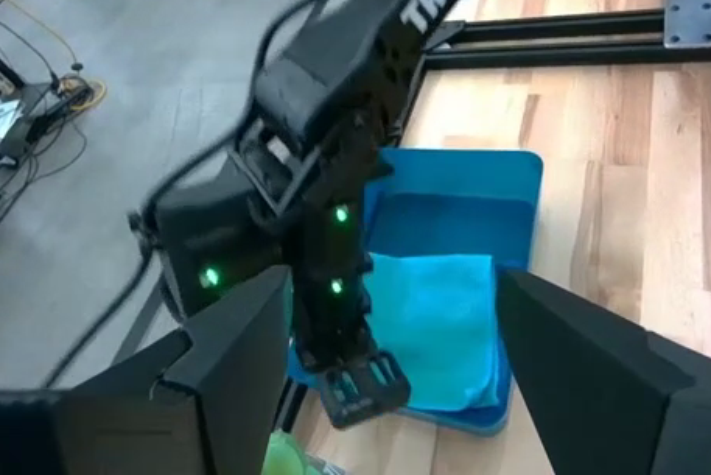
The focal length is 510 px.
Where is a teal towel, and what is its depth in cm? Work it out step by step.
Location: (433, 318)
Opposite edges: (429, 257), (439, 409)
Size in the image = sqrt((439 - 429)^2 + (409 - 257)^2) = 152 px
Actual size: about 14.1 cm
Distance from the camera = focal length * actual size / size in the image = 510 * 14.1 / 152 = 47.3 cm
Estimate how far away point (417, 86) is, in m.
0.679
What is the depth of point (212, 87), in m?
2.480
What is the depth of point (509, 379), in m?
0.420
